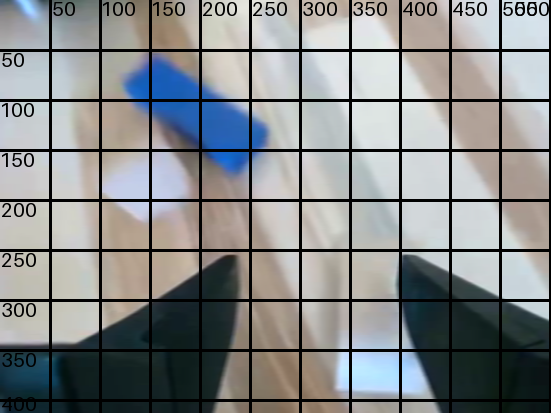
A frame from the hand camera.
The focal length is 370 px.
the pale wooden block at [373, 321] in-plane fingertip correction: 3 cm right, 5 cm down
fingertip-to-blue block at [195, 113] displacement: 5 cm left, 3 cm up, 10 cm forward
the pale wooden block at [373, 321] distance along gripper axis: 4 cm
